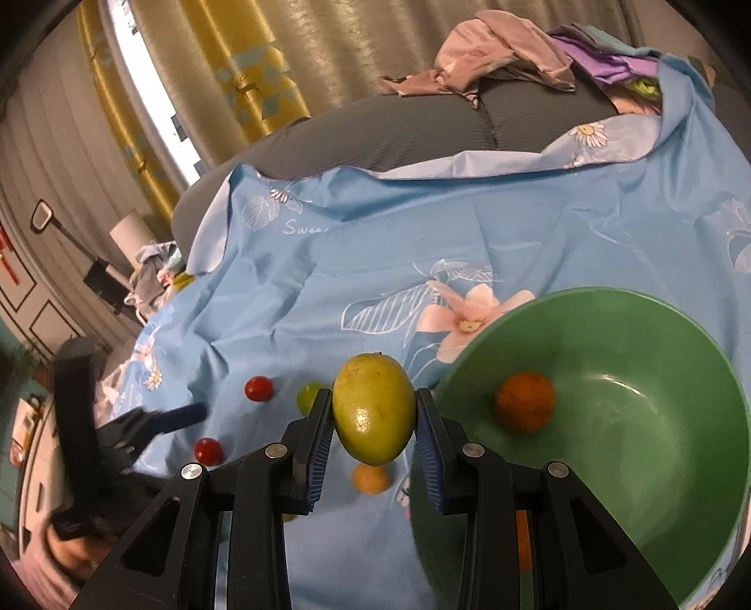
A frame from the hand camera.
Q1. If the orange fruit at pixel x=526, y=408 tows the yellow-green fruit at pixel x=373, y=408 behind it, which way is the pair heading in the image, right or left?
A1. Right

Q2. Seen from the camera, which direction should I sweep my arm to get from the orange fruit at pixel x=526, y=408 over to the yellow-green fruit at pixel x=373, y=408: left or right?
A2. Left

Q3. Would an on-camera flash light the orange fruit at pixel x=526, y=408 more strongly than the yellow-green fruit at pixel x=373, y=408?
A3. No

